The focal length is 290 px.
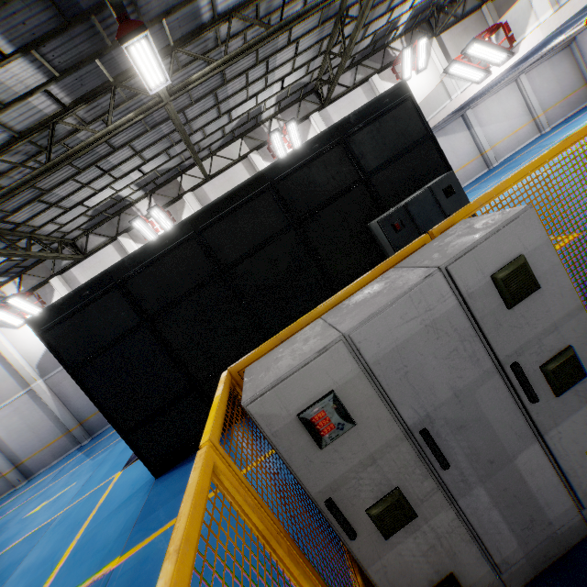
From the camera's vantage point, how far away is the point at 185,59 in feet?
29.2

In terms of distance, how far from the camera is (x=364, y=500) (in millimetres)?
1766

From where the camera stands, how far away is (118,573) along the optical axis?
4617 mm

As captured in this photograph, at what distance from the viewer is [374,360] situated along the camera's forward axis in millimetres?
1701

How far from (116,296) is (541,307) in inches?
281

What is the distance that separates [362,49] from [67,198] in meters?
15.8

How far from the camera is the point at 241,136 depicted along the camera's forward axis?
15719 millimetres

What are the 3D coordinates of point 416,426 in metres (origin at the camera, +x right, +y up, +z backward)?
(0.74, -0.81, -1.77)

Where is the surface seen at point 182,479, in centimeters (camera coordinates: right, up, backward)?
(-232, -387, -612)

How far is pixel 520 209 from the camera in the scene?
1785 mm

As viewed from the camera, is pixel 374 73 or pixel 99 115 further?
pixel 374 73

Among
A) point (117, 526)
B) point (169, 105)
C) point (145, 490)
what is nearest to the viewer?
point (117, 526)

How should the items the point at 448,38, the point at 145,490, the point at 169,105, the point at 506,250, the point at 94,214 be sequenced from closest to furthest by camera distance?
the point at 506,250 → the point at 145,490 → the point at 169,105 → the point at 94,214 → the point at 448,38

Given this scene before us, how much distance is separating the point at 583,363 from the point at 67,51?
10.3 meters

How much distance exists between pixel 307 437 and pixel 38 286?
1878 cm

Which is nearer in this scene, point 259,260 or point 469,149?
point 259,260

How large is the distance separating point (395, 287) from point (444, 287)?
0.90ft

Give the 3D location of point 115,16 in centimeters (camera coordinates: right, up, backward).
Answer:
(-390, 605, -642)

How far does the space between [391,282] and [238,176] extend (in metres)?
15.7

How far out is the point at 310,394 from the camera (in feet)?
5.47

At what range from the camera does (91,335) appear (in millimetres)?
6449

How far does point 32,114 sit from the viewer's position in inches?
297

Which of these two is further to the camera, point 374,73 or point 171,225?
point 374,73
